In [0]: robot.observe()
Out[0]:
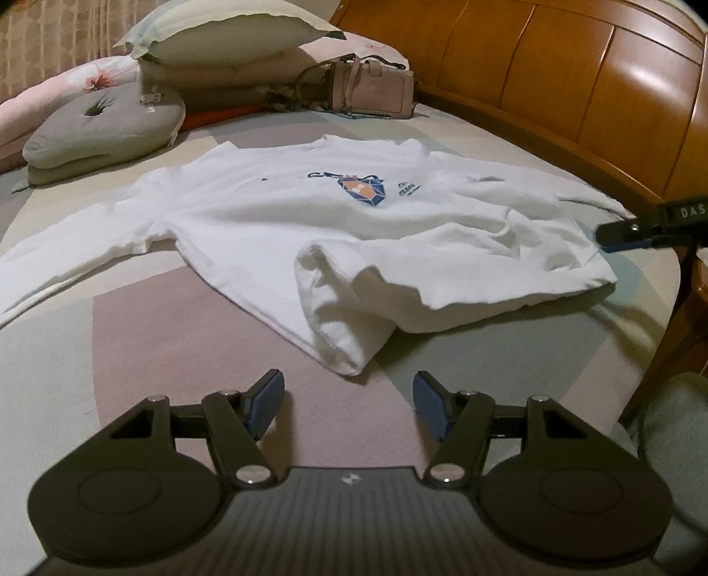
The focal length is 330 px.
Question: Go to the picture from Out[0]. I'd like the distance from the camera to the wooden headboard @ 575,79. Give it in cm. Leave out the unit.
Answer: 53.3

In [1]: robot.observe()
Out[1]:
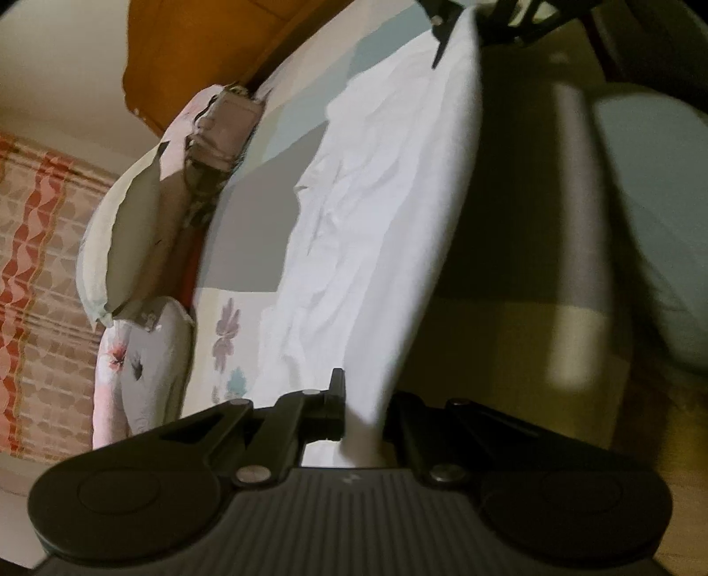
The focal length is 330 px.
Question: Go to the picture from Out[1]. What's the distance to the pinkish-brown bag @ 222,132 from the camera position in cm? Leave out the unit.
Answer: 69.8

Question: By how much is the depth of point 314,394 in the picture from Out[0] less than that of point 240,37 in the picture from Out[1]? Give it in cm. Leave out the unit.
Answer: 56.7

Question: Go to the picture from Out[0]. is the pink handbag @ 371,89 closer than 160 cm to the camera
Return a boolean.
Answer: True

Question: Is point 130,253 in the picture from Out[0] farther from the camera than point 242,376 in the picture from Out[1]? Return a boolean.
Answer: False

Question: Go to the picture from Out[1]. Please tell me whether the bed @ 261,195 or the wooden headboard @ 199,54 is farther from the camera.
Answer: wooden headboard

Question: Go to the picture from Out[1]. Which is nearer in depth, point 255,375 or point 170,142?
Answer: point 255,375

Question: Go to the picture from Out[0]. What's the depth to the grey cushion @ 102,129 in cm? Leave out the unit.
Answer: 35.4

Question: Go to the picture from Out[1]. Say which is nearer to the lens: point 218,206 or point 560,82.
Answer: point 560,82

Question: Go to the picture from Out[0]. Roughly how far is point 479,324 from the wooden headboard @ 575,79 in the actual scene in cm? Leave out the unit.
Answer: 78.4

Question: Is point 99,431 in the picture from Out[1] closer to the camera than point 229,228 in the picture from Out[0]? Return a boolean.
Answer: False

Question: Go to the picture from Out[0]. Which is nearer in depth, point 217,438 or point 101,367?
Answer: point 217,438

